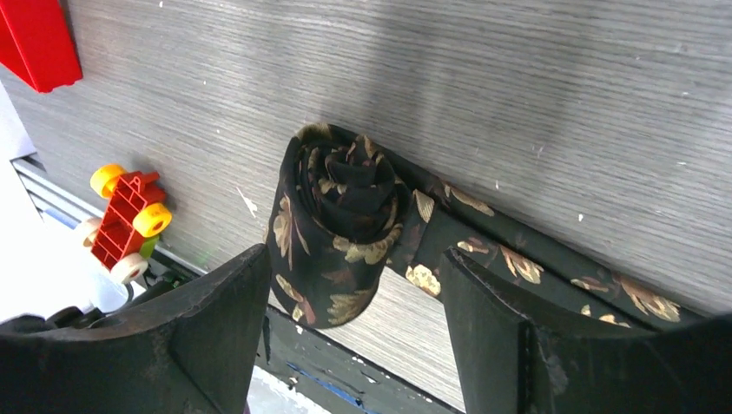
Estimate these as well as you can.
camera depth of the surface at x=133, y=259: 0.320 m.
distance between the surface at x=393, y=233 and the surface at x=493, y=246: 0.051 m.
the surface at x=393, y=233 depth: 0.145 m.
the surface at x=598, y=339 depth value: 0.051 m.
